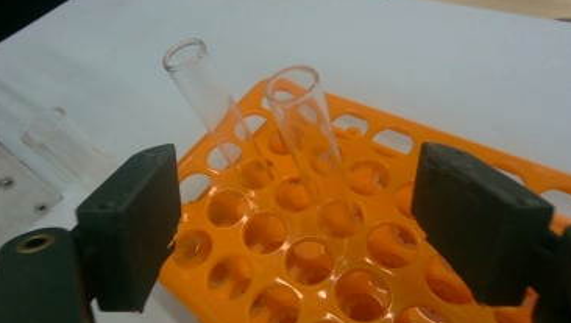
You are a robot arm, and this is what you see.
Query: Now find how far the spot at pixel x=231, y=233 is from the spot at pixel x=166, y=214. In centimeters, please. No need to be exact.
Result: 6 centimeters
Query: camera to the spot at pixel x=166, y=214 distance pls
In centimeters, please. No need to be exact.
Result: 9 centimeters
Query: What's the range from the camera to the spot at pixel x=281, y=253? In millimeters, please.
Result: 133 millimeters
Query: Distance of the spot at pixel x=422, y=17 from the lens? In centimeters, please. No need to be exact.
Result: 29 centimeters
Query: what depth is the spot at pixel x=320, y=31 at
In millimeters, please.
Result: 305 millimeters
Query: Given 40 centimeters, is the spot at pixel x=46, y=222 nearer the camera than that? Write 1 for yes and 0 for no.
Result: 1
